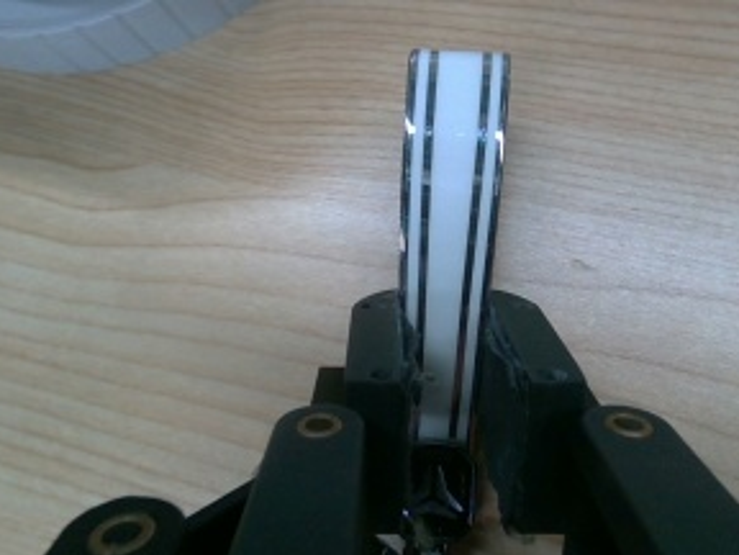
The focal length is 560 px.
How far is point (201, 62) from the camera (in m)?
0.13
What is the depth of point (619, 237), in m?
0.11
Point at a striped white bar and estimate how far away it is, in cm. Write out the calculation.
Location: (455, 98)
Edge pixels: (432, 439), (460, 52)
Size in pixels = √((460 − 432)² + (439 − 52)²) = 388 px
Physical size ≈ 5.9 cm
Depth = focal length × physical size / size in pixels = 560 × 5.9 / 388 = 8.5 cm
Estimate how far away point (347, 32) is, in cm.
12.6
